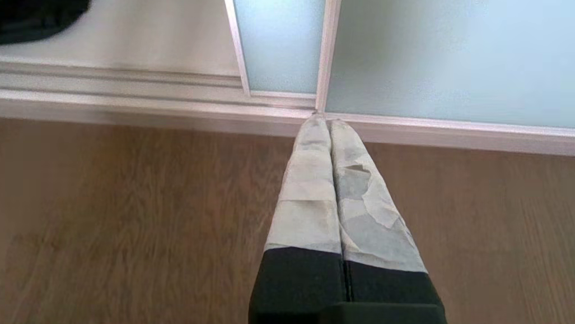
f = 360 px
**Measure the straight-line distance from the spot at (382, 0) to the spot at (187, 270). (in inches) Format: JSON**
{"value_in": 22.7}

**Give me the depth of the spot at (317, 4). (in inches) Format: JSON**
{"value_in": 20.1}

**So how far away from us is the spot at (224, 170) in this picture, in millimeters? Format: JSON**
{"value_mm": 777}

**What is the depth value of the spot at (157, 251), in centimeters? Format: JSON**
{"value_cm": 70.8}

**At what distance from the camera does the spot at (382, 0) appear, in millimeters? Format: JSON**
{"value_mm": 473}

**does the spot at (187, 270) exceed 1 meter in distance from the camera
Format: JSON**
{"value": false}

